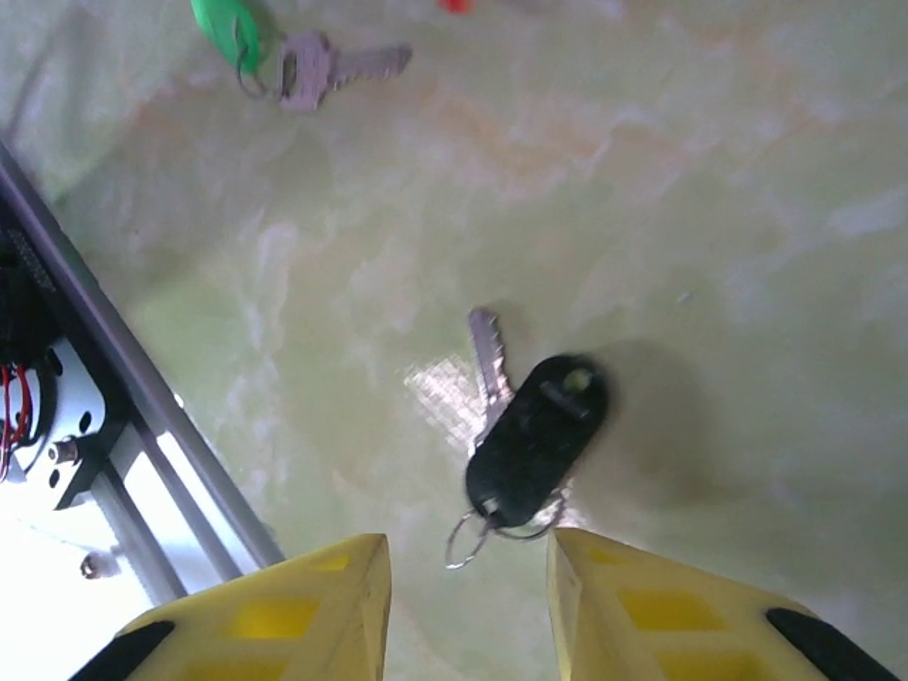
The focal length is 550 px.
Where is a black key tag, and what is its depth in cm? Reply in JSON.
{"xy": [518, 468], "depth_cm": 14.0}
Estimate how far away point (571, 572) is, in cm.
7.5
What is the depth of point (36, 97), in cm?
27.1
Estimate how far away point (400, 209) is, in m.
0.17
